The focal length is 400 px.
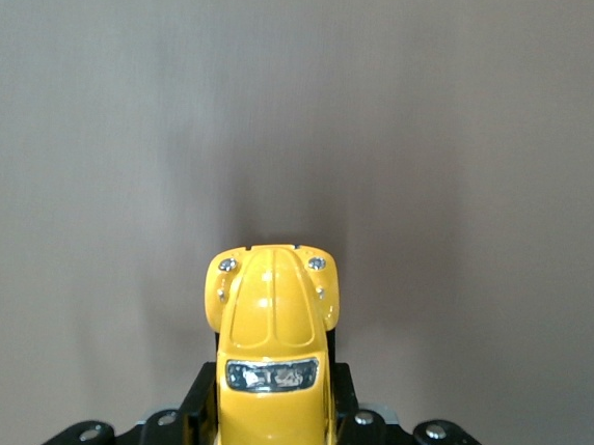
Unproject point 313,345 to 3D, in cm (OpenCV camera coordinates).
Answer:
(0.5, 3.9, 12.5)

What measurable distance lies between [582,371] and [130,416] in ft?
0.738

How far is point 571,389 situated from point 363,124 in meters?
0.172

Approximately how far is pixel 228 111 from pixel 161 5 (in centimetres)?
5.1

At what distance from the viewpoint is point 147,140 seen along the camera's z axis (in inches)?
6.86

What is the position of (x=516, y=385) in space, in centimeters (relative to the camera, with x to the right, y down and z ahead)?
(11.1, 8.2, 19.9)

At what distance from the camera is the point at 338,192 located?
18.2 cm

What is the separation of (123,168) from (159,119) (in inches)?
1.04

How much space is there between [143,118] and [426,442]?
6.24 inches

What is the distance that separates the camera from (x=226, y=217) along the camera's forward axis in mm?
180

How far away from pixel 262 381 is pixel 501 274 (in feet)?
0.437

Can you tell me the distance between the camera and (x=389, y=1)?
0.176 meters

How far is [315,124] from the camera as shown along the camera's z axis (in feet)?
0.585

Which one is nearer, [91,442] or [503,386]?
[91,442]

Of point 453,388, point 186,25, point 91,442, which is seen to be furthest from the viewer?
point 453,388

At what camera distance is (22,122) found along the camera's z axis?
0.170 meters

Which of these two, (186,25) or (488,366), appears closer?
(186,25)

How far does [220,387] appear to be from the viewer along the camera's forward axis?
12.2 centimetres

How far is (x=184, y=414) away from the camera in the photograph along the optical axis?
0.391 feet

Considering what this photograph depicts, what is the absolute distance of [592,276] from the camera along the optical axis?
0.643 ft

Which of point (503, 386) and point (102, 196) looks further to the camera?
point (503, 386)

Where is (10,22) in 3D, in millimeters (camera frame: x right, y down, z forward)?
(-117, -82, 166)

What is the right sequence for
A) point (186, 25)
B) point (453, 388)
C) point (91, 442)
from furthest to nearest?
1. point (453, 388)
2. point (186, 25)
3. point (91, 442)
